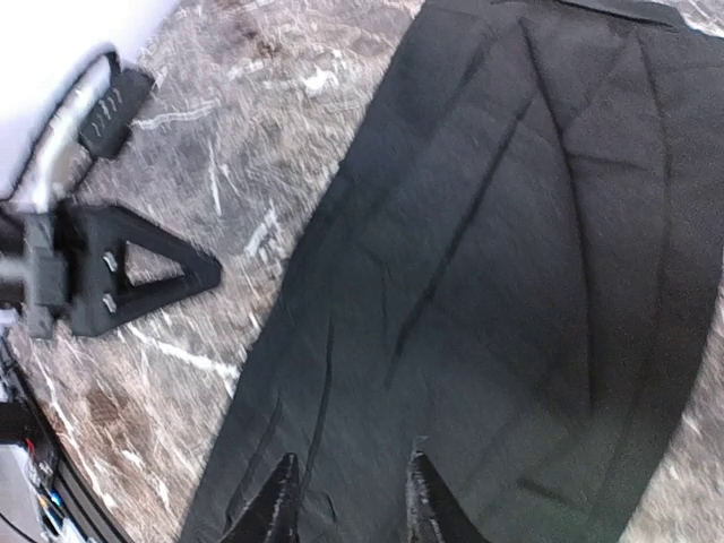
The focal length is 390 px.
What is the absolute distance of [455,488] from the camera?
0.613 ft

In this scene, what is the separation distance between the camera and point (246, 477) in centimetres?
23.5

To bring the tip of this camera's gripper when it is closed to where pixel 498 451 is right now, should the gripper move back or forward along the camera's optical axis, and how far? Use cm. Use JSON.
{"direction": "forward", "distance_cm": 9.2}

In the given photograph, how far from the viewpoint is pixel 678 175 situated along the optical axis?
17.3 cm

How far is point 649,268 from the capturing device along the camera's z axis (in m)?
0.17

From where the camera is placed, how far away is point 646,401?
0.16m

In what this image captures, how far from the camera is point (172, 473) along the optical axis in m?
0.27

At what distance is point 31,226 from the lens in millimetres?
131

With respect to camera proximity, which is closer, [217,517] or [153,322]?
[217,517]

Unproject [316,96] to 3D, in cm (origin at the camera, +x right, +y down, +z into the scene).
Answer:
(-3.0, -14.8, 30.4)

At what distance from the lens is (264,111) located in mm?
323

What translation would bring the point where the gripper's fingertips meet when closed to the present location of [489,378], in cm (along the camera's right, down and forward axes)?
(7.5, 0.6, 10.5)

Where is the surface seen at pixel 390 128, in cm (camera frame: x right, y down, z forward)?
(2.8, -10.2, 26.2)

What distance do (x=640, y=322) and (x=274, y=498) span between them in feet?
0.67

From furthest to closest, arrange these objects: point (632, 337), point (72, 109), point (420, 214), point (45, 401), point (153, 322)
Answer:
point (45, 401), point (153, 322), point (420, 214), point (632, 337), point (72, 109)

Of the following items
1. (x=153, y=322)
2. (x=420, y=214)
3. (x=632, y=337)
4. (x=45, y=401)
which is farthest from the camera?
(x=45, y=401)

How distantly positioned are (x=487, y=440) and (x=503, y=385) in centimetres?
3.2

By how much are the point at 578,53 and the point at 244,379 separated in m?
0.34

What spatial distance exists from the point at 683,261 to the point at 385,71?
0.827ft

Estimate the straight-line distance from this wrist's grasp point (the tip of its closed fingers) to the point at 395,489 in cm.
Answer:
13.0

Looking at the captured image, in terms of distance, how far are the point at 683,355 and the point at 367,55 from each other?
0.32m

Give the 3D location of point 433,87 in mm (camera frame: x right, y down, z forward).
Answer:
(60, -134, 256)

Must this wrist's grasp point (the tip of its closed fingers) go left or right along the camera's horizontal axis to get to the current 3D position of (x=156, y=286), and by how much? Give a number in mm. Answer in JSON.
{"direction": "left", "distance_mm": 105}

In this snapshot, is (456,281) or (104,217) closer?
(104,217)

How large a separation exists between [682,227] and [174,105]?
1.591ft

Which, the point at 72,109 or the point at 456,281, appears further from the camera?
the point at 456,281

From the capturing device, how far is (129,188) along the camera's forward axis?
378 millimetres
